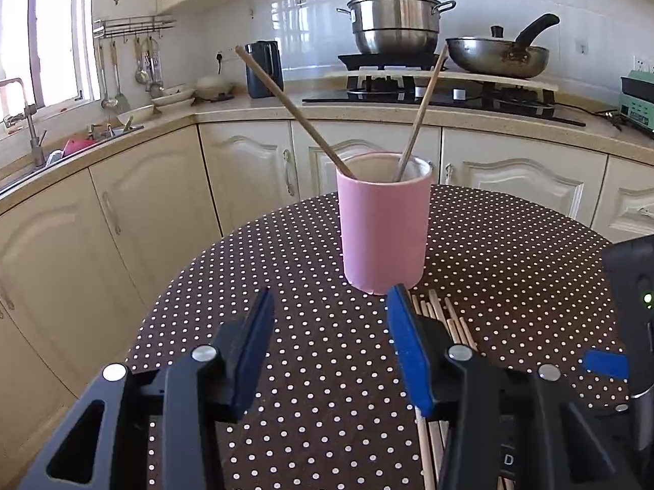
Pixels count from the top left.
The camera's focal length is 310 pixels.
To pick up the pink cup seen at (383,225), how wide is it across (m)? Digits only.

0.076

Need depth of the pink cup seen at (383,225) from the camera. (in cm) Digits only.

24.5

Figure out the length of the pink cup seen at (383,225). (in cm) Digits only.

13.4

